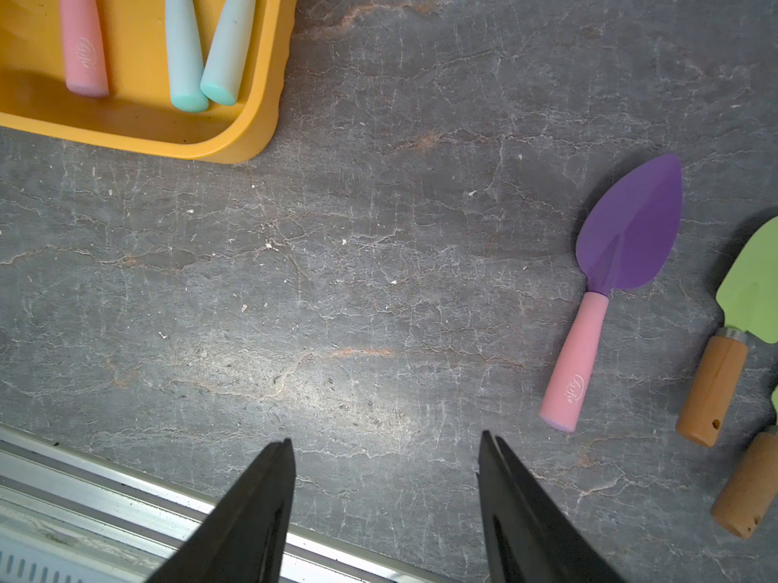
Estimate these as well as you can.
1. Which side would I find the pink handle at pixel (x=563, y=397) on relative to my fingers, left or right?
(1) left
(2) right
(2) right
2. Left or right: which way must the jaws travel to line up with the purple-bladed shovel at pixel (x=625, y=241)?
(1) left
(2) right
(2) right
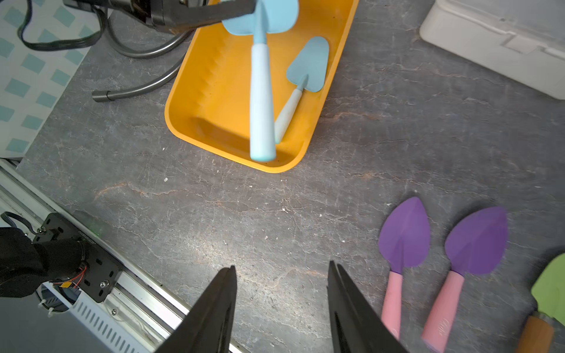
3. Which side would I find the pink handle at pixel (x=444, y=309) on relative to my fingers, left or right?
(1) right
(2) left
(1) right
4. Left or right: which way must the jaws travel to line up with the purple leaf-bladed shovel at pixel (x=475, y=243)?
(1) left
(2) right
(2) right
